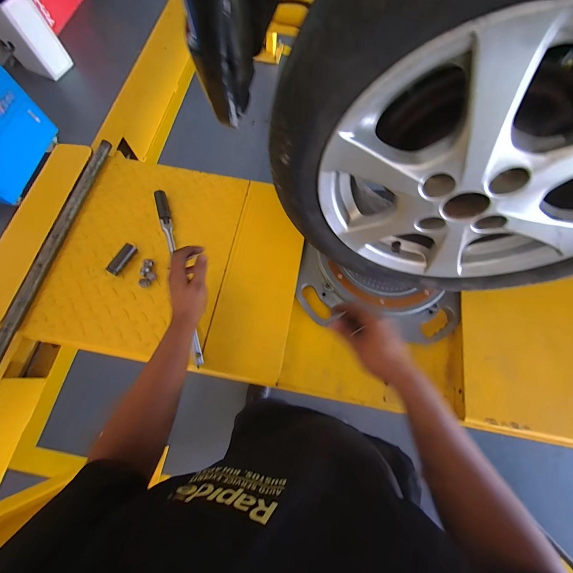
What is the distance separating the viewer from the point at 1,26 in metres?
1.430

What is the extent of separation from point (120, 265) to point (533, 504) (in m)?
2.061

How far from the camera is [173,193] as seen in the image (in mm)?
685

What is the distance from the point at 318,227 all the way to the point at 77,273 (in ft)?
1.790

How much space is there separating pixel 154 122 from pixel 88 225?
482mm

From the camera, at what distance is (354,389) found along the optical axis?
24.08 inches

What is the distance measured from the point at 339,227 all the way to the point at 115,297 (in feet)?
1.674

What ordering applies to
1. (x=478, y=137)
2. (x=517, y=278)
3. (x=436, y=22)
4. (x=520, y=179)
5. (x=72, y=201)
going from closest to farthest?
(x=436, y=22), (x=478, y=137), (x=520, y=179), (x=517, y=278), (x=72, y=201)

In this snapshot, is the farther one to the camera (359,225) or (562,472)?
(562,472)

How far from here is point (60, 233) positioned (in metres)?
0.623

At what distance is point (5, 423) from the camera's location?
603 millimetres

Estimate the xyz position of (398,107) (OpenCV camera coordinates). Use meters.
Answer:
(0.143, -0.227, 0.347)

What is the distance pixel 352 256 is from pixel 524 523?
0.405 meters

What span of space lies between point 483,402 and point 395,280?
0.300 meters

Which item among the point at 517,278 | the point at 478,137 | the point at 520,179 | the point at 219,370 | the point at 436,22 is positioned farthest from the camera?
the point at 219,370

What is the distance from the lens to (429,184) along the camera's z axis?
35.7 centimetres

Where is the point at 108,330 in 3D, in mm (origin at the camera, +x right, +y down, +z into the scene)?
(-383, 93, 585)

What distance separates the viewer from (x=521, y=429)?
54.0 centimetres

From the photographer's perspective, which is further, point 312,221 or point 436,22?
point 312,221

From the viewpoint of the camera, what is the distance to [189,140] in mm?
1914

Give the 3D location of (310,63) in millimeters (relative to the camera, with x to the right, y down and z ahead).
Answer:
(23, -214, 262)

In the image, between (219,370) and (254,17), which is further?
(219,370)

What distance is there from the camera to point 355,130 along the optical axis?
32.5 cm
